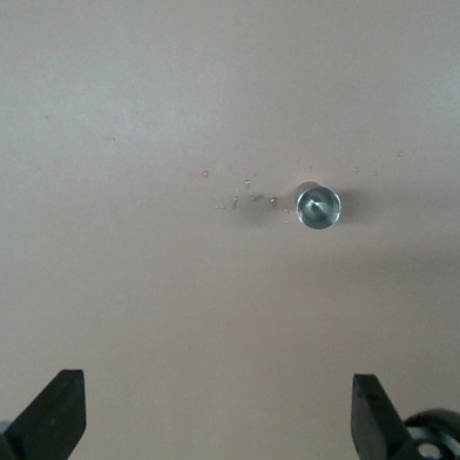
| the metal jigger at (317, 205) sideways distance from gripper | 3.4 inches right. |
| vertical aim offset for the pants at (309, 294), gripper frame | No pants in view. |
